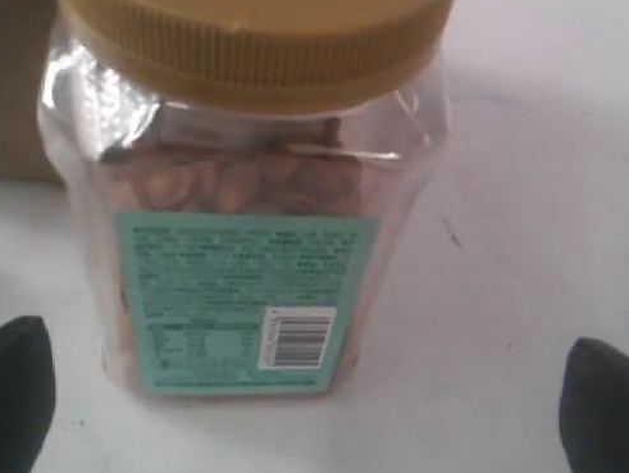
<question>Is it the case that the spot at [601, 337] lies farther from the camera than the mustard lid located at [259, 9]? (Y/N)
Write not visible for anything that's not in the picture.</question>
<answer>Y</answer>
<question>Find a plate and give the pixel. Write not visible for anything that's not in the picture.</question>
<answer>not visible</answer>
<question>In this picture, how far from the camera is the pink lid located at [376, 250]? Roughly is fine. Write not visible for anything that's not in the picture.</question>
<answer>not visible</answer>
